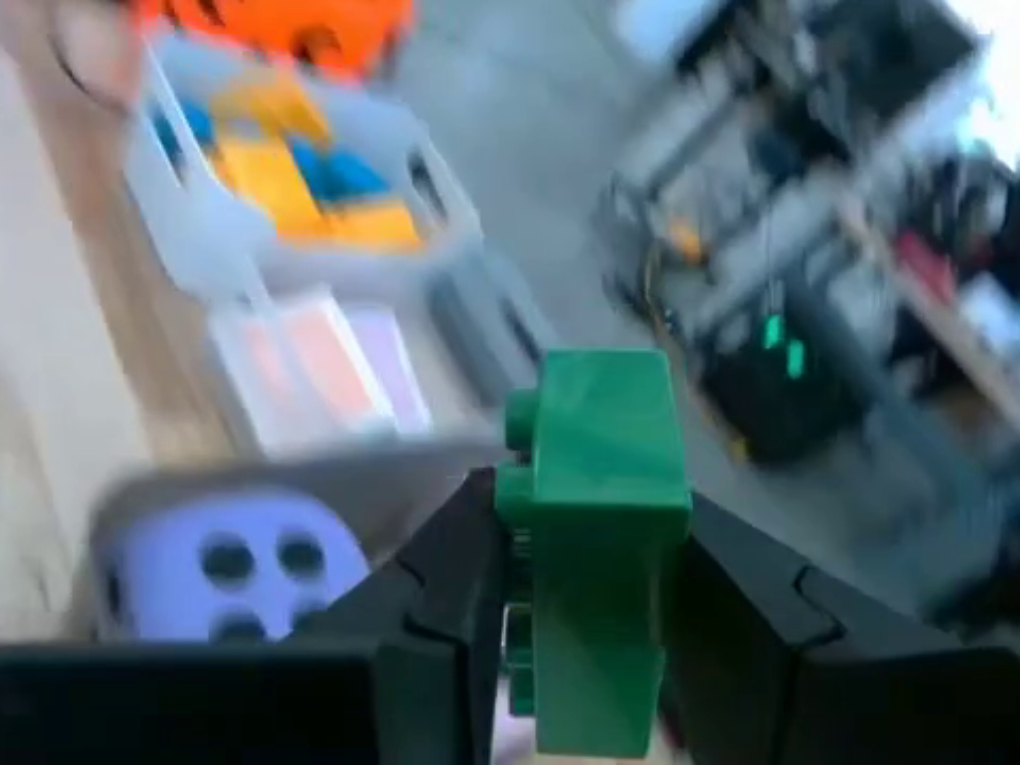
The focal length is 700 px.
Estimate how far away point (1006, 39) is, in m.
2.723
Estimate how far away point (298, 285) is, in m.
0.394
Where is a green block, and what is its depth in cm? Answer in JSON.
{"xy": [596, 500], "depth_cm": 7.9}
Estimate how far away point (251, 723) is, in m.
0.036
